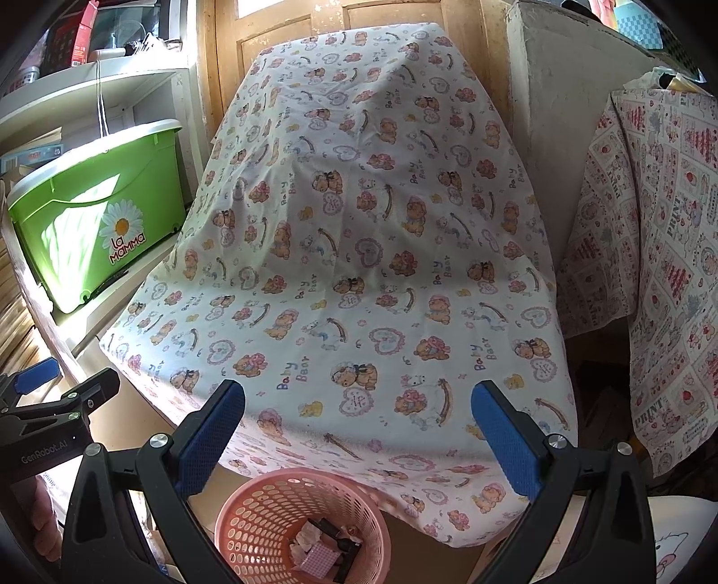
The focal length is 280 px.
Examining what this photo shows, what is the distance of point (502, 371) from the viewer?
20.9cm

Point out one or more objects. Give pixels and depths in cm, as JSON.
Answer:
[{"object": "pink basket", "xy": [251, 508], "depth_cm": 32.0}]

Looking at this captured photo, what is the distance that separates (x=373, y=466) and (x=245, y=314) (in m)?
0.217

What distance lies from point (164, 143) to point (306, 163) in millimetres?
432

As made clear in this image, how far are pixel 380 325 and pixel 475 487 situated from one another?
0.628 ft

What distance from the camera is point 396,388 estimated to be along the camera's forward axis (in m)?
0.211

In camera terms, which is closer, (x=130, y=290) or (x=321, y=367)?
(x=321, y=367)

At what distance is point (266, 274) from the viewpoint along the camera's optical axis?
350 mm

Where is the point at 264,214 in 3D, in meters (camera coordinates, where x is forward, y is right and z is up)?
(0.339, -0.125, 0.118)

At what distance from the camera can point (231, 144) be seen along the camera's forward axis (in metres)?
0.415

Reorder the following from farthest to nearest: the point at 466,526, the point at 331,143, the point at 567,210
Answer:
the point at 567,210 > the point at 331,143 > the point at 466,526

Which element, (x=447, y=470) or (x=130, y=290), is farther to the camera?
(x=130, y=290)

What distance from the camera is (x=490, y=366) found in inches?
8.53

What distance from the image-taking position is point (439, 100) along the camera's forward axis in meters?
0.320

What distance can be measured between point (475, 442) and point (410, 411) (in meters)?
0.054

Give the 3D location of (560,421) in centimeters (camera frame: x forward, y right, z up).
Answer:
(15.8, 15.8, -9.3)

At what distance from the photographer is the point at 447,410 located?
18.7 centimetres

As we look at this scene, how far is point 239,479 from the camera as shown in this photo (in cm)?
50.3
